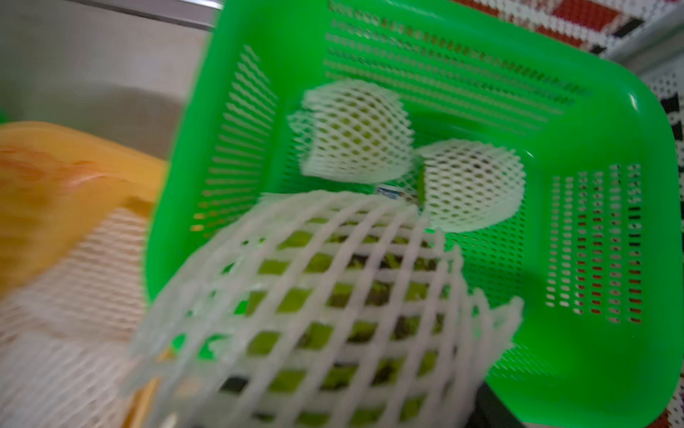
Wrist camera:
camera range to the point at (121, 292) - 7 inches
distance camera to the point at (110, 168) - 8 inches
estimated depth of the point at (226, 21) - 6 inches
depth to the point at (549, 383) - 7 inches
